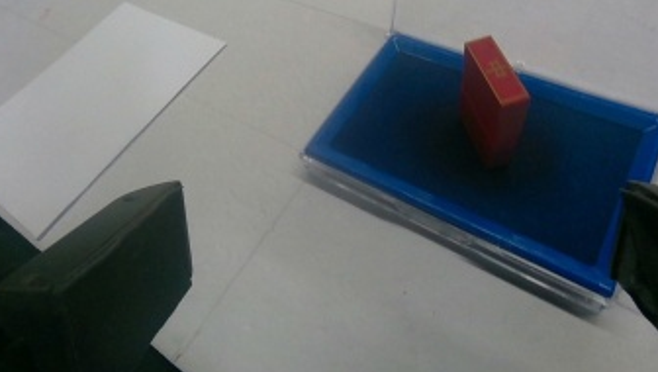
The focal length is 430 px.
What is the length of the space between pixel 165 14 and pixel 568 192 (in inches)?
10.76

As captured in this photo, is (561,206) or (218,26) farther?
(218,26)

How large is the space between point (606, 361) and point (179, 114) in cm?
23.2

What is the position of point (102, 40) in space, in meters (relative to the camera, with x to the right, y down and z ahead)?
(-0.152, -0.099, 0.295)

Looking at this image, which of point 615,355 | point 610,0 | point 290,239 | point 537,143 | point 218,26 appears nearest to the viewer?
point 615,355

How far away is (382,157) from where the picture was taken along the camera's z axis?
0.185 meters

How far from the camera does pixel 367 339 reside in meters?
0.167

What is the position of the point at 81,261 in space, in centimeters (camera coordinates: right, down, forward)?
(-3.6, 1.1, 6.4)

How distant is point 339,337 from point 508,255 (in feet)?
0.239

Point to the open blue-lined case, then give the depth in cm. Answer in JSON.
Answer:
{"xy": [416, 171], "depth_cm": 17.8}

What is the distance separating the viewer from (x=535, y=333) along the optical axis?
0.154m

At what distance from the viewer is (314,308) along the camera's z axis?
0.581ft

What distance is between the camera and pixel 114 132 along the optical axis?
0.821ft

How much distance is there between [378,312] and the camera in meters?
0.171

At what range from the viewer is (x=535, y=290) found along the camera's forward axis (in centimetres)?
16.1

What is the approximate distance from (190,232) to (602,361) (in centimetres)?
17.8

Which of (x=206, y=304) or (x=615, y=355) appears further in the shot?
(x=206, y=304)

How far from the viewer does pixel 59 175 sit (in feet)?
0.798
